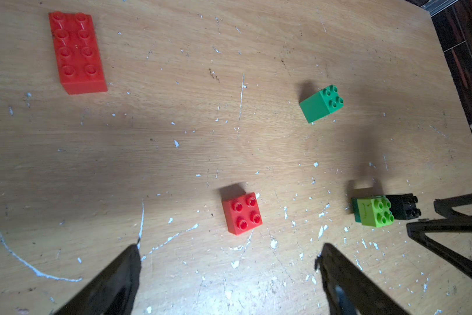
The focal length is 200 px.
From the end effector fingertips to the green brick at (325, 102) it is 0.229 meters.
